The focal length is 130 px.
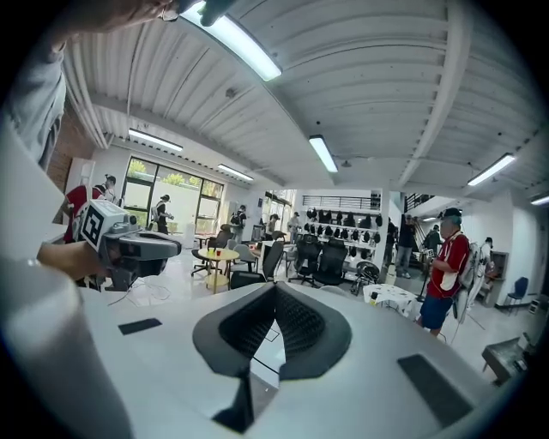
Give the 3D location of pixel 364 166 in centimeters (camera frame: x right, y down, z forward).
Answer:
(208.6, -122.8, 259.5)

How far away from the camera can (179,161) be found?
3.408 m

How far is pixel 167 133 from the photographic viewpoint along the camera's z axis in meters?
2.071

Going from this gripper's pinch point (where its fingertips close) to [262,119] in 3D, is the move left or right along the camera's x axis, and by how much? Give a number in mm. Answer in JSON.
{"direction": "left", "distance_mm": 197}

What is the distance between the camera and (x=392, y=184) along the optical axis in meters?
2.823

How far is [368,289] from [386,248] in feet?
8.039

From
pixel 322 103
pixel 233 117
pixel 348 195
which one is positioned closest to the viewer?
pixel 322 103

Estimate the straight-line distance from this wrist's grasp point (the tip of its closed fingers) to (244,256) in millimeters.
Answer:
2294

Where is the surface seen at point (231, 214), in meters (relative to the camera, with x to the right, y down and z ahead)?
(-1.669, -0.150, 4.727)

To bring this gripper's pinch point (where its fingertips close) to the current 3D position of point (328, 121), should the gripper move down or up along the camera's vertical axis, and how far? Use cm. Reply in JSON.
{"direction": "up", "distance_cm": 152.0}

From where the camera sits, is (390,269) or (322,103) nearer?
(322,103)

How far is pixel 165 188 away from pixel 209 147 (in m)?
2.487

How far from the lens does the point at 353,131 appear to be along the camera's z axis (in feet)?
5.455

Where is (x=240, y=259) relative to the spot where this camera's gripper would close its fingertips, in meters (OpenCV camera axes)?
(-0.555, 0.600, 1.889)

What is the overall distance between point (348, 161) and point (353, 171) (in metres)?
0.519

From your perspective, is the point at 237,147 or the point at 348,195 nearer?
the point at 237,147

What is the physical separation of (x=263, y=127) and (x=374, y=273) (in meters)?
3.560

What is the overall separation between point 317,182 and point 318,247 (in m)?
2.529

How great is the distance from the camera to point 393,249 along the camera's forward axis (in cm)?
273.8

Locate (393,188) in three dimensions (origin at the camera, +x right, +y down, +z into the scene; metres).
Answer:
(3.260, -0.849, 2.818)

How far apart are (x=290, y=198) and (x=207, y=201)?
3.484m

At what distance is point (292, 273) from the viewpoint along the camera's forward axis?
3222 millimetres

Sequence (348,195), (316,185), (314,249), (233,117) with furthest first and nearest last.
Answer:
(348,195) → (316,185) → (314,249) → (233,117)

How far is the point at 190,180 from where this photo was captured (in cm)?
408.4

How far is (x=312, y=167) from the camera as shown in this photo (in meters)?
3.237

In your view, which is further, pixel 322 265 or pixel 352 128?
pixel 322 265

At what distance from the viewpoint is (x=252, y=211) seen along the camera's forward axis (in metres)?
5.401
